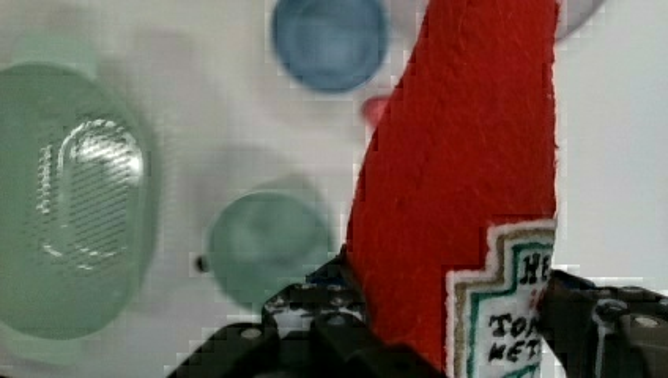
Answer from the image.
The spot at (601,54) has a depth from the camera of 0.50 meters.
Of the spot at (593,337) and the spot at (181,129), the one farther from the camera is the spot at (181,129).
distance from the spot at (281,266) to the spot at (181,129) is roughly 0.17 meters
